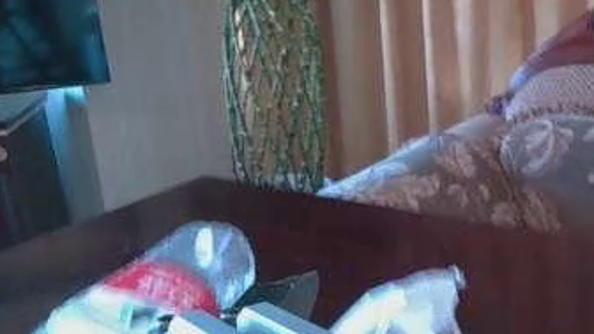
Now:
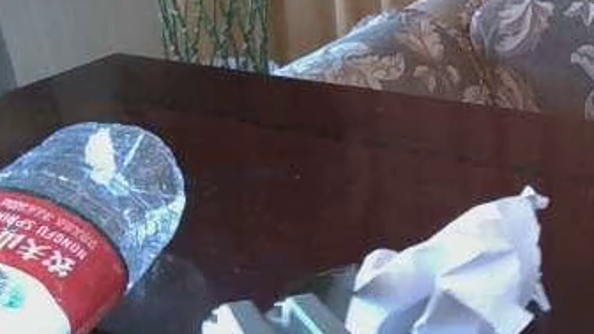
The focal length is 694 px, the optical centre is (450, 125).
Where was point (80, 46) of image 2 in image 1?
[159, 162]
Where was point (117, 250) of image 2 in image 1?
[215, 305]
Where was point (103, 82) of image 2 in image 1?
[194, 198]
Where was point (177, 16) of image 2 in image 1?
[245, 137]
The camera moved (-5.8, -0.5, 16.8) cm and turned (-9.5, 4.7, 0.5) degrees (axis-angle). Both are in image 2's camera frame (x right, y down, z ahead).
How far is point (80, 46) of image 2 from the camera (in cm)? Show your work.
In image 1: (159, 162)
Lens distortion: small
With the camera's turn undone = (159, 162) rotated by (9.5, -4.7, -0.5) degrees = (88, 49)
Disparity in x = 88 - 80 = 8 px, too small to triangulate
Depth: about 244.5 cm
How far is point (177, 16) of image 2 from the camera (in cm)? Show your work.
In image 1: (245, 137)
Lens distortion: small
With the camera's turn undone = (245, 137) rotated by (9.5, -4.7, -0.5) degrees = (178, 22)
Disparity in y = 22 - 16 = 6 px, too small to triangulate
Depth: about 186.3 cm
